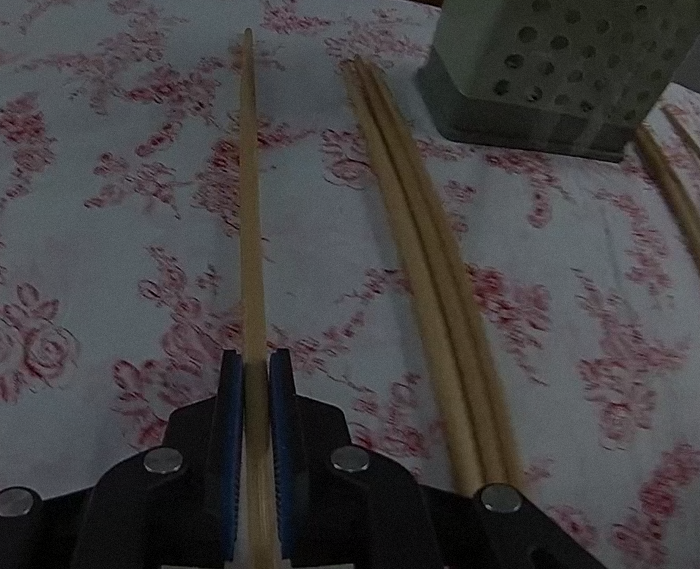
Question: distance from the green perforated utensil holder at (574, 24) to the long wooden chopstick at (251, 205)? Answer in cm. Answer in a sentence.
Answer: The real-world distance between the green perforated utensil holder at (574, 24) and the long wooden chopstick at (251, 205) is approximately 15.4 centimeters.

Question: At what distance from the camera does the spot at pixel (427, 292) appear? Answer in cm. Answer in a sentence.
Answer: From the viewpoint of this photo, the spot at pixel (427, 292) is 15.7 centimeters away.

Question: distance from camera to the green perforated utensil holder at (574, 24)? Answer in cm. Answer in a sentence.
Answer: The green perforated utensil holder at (574, 24) lies at roughly 16.8 centimeters from the camera.

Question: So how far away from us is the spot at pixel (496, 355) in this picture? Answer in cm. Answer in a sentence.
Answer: The range from the camera to the spot at pixel (496, 355) is 15.5 centimeters.

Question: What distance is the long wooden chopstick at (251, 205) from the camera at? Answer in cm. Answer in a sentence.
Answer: The long wooden chopstick at (251, 205) lies at roughly 15.6 centimeters from the camera.

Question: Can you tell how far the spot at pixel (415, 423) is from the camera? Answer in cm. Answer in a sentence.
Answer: Measured from the camera, the spot at pixel (415, 423) is 13.5 centimeters away.

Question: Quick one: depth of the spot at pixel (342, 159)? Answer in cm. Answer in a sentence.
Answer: From where the picture was taken, the spot at pixel (342, 159) is about 18.9 centimeters away.

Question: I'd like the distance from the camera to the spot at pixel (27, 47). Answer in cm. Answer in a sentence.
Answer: The estimated depth of the spot at pixel (27, 47) from the camera is 18.8 centimeters.

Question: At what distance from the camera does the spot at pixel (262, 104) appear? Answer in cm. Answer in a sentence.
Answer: The estimated depth of the spot at pixel (262, 104) from the camera is 19.8 centimeters.

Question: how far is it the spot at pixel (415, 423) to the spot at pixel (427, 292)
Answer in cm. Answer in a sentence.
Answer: Measured in 3D, the distance from the spot at pixel (415, 423) to the spot at pixel (427, 292) is 4.3 centimeters.

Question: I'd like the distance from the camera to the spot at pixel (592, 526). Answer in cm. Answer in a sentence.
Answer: Looking through the camera, the spot at pixel (592, 526) is about 12.8 centimeters away.

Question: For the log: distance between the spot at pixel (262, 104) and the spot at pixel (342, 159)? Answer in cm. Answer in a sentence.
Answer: Taking depth into account, the spot at pixel (262, 104) and the spot at pixel (342, 159) are 4.5 centimeters apart.

